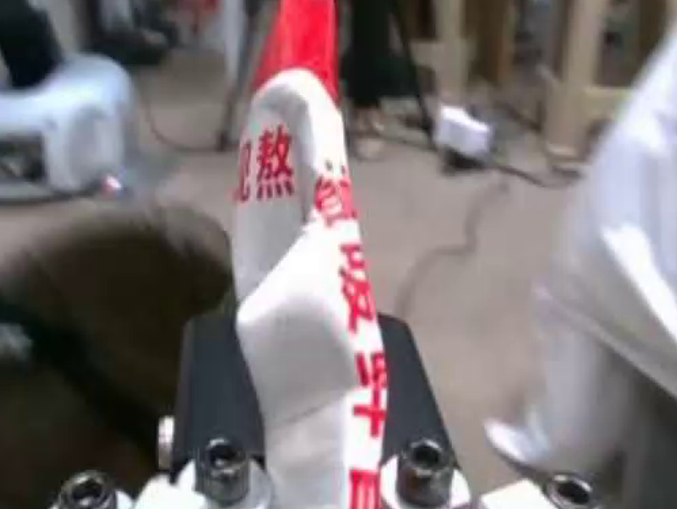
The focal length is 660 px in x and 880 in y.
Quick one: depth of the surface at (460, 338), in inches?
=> approx. 51.8 in
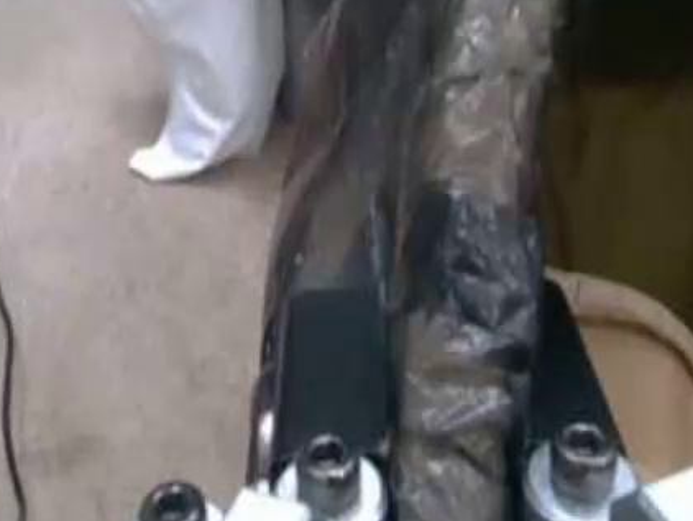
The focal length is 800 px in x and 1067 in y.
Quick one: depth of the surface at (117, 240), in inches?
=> approx. 33.7 in
